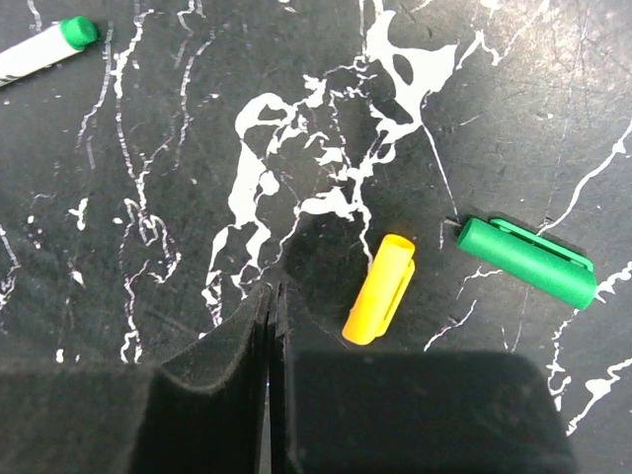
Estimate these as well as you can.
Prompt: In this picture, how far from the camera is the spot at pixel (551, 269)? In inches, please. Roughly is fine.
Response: 5 inches

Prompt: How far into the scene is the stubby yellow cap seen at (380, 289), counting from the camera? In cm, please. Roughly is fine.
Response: 15 centimeters

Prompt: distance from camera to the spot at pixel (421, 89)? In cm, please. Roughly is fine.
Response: 13 centimeters

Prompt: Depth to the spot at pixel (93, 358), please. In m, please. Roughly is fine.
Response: 0.22 meters

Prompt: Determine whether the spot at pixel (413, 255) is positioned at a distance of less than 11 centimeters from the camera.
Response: nope

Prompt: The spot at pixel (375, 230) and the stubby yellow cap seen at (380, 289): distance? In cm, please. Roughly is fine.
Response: 2 centimeters

